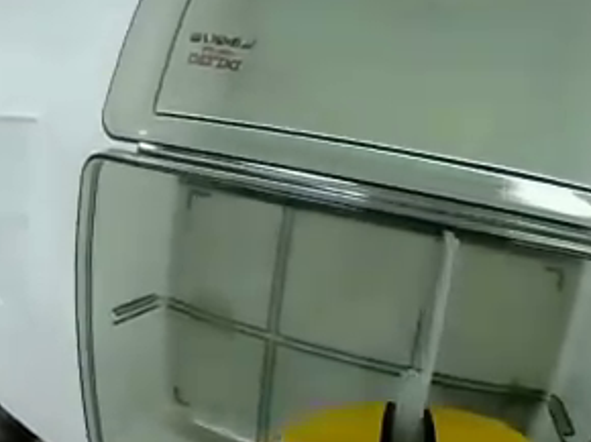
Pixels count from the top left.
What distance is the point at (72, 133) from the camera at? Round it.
I'd estimate 19 cm.
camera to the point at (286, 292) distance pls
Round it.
Roughly 15 cm.
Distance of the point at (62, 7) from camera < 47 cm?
Yes.
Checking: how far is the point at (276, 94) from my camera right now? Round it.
Estimated at 12 cm.
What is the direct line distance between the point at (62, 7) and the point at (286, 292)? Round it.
Around 20 cm.
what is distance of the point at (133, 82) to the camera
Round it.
13 cm.
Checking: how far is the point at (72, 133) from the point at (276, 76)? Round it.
Close to 12 cm.
